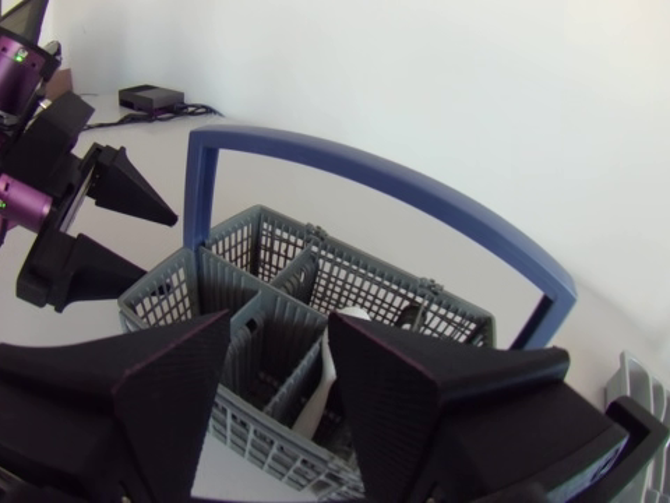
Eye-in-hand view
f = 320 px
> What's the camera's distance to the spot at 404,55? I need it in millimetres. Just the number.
528
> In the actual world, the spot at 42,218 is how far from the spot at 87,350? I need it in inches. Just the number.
6.1
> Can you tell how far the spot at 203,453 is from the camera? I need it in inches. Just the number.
7.7
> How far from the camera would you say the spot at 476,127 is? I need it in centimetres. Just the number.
53.2
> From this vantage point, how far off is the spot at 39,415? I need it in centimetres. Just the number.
3.2
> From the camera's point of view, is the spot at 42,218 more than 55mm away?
Yes.
